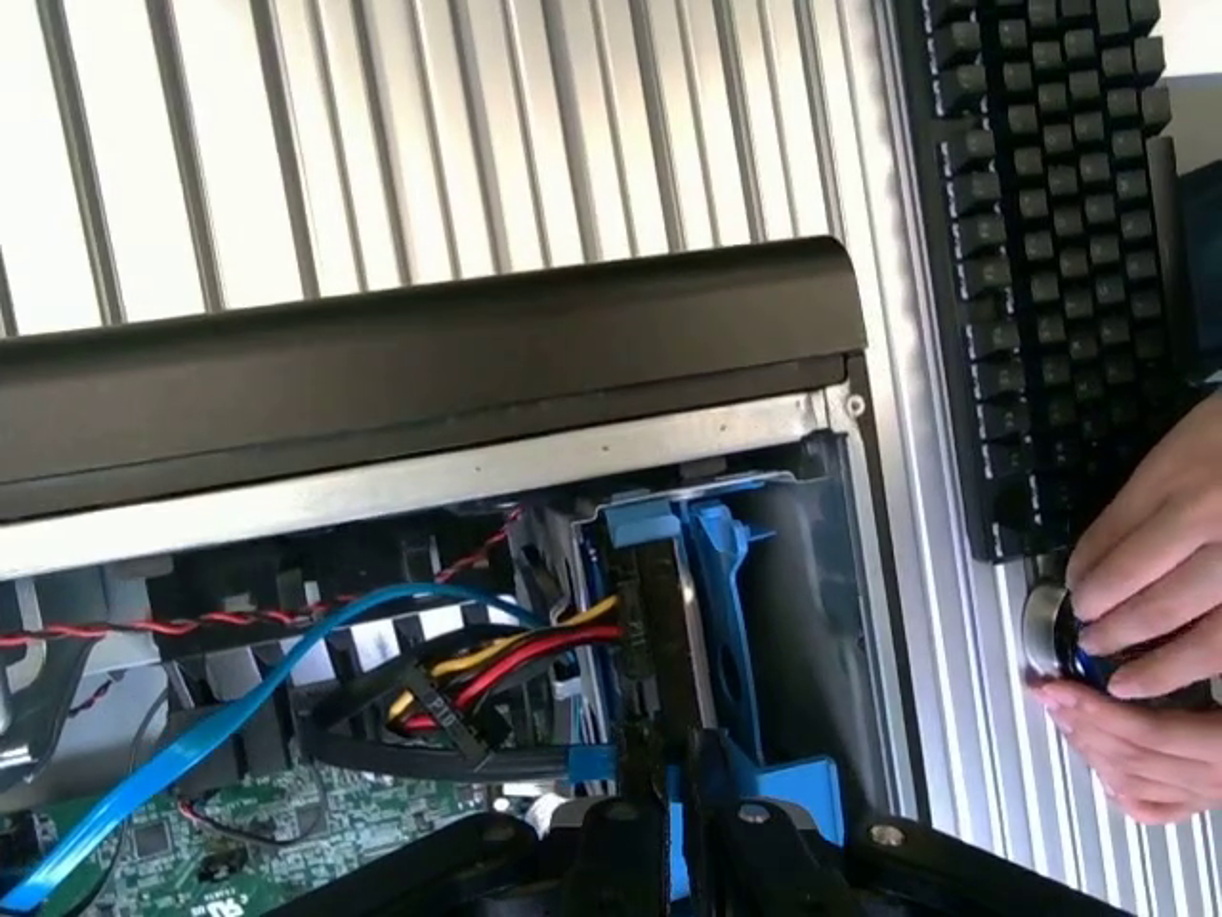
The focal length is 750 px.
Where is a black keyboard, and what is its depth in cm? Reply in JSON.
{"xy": [1037, 100], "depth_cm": 34.2}
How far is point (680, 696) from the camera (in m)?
0.189
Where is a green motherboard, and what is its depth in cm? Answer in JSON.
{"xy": [180, 870], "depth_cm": 29.0}
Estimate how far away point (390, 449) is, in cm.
15.8
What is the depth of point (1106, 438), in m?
0.353
